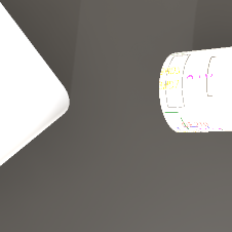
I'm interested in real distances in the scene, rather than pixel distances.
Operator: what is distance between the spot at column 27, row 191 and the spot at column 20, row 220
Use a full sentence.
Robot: The distance from the spot at column 27, row 191 to the spot at column 20, row 220 is 2.5 cm.
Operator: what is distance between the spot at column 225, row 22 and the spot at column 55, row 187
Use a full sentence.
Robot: The distance from the spot at column 225, row 22 to the spot at column 55, row 187 is 14.5 cm.
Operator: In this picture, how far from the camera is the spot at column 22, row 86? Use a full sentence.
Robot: The camera sees the spot at column 22, row 86 at a depth of 28.7 cm.
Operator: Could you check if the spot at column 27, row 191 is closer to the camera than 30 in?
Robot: yes
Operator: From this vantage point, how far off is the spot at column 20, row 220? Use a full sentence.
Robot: The camera sees the spot at column 20, row 220 at a depth of 37.1 cm.
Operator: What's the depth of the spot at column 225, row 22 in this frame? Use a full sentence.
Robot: Along the camera's viewing axis, the spot at column 225, row 22 is 24.6 cm out.
